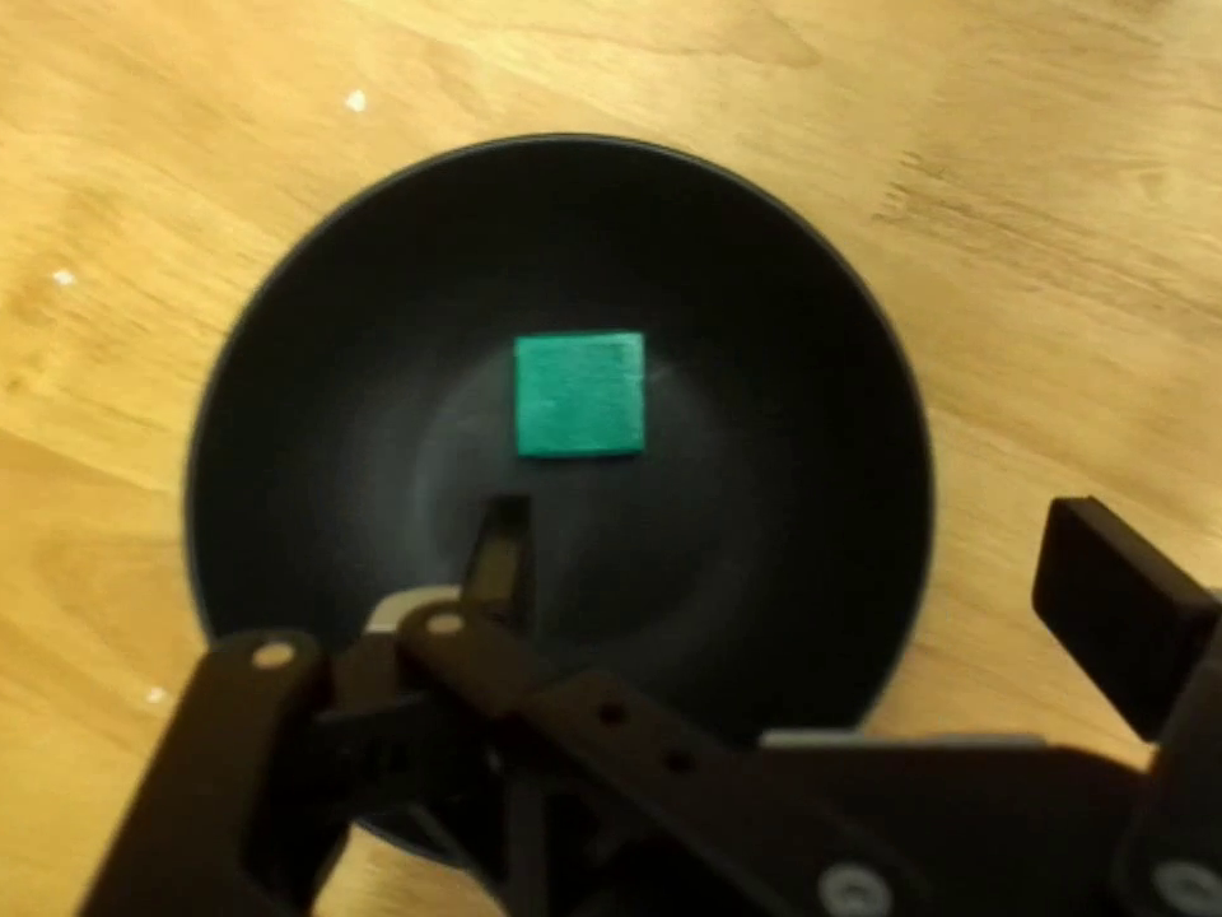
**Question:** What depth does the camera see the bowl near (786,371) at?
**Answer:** Maybe 9.9 inches.

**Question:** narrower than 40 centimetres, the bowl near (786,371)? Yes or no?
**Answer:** yes

